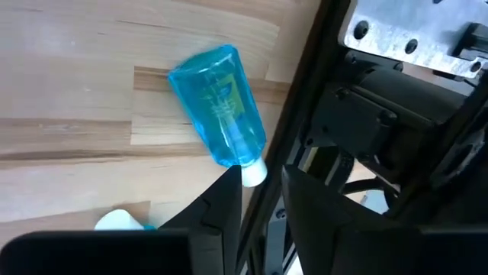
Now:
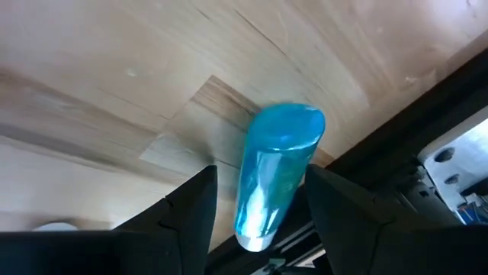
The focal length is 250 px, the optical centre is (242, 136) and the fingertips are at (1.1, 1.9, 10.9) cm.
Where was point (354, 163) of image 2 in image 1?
[304, 77]
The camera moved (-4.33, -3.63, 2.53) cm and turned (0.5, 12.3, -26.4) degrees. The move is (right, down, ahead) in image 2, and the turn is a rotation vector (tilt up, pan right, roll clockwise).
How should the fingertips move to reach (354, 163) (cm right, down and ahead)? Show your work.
Same point in image 1: (304, 77)
Lens distortion: small
With the camera's turn undone = (304, 77) rotated by (-0.5, -12.3, 26.4) degrees = (269, 102)
Disparity in x = 269 - 354 = -85 px
Pixels from centre = 269 - 242 = 27 px
Depth = (focal length · move right - pixels from centre · move ahead) / disparity = (250 · (-4.33) - 27 · 2.53) / (-85) = (-1082.5 - 68.31) / (-85) = -1150.81 / (-85) = 13.5 cm
Right of the camera = (x - centre x) · depth / focal length = (354 - 242) · 13.5 / 250 = 6.0 cm
Down from the camera = (y - centre y) · depth / focal length = (163 - 136) · 13.5 / 250 = 1.5 cm
From the fingertips = (right, down, depth) - fingertips = (6.0, 1.5, 13.5) - (1.1, 1.9, 10.9) = (4.9, -0.4, 2.6) cm
Would the fingertips close on that exact spot? no
